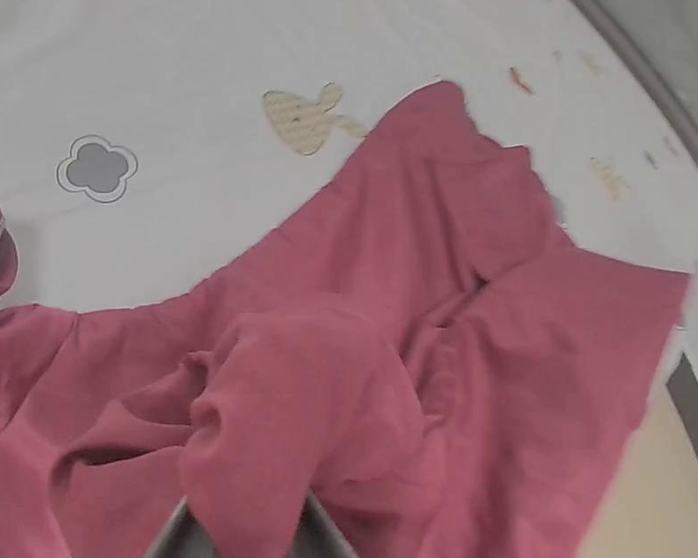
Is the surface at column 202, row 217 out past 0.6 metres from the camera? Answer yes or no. no
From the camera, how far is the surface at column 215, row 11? 32.9 centimetres
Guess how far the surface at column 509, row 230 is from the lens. 35.3 centimetres
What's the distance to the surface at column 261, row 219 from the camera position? 27.5 centimetres
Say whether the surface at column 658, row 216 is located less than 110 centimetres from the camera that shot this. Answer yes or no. yes
